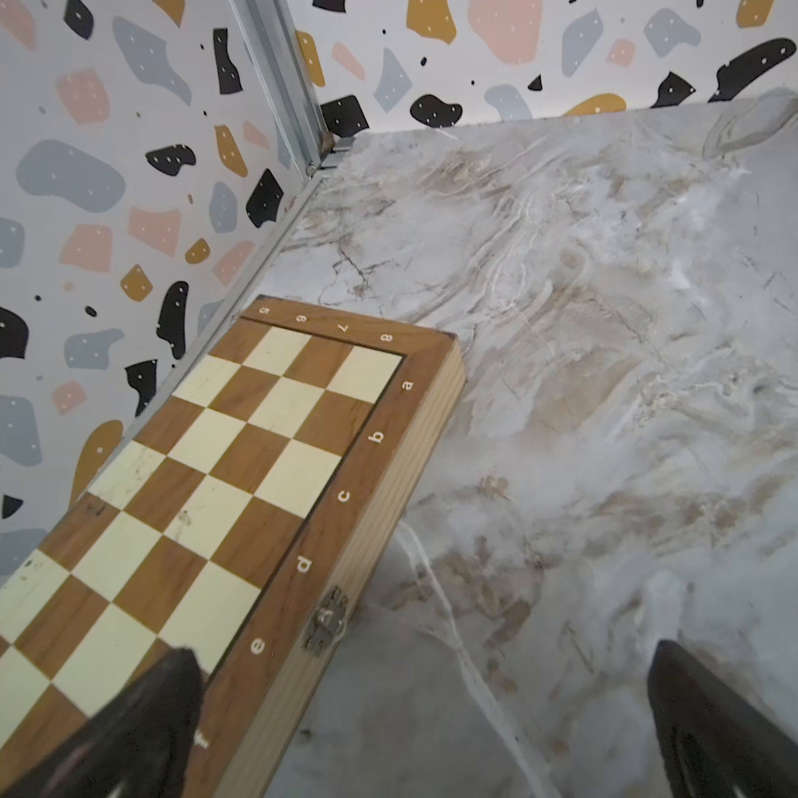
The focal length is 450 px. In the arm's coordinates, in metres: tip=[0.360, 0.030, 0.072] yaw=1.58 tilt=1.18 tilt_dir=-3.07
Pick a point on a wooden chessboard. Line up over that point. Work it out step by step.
Wooden chessboard: at (236, 519)
Going straight down, the gripper lands at: (460, 720)
Offset right in the image ≈ -0.076 m
Offset up in the image ≈ 0.058 m
Image right, in the arm's axes = (cos(yaw), sin(yaw)) = (cos(1.58), sin(1.58)) = (-0.009, 1.000)
Image up, in the arm's axes = (-sin(yaw), cos(yaw)) = (-1.000, -0.009)
Move = offset right × image right + offset up × image up = -0.076 × (-0.009, 1.000) + 0.058 × (-1.000, -0.009) = (-0.057, -0.077) m
Goal = tip + move = (0.360, 0.030) + (-0.057, -0.077) = (0.303, -0.047) m
Length of the move = √((-0.057)² + (-0.077)²) = 0.096 m
Lined up to begin with (within 0.02 m)? 0.096 ≥ 0.02, so no
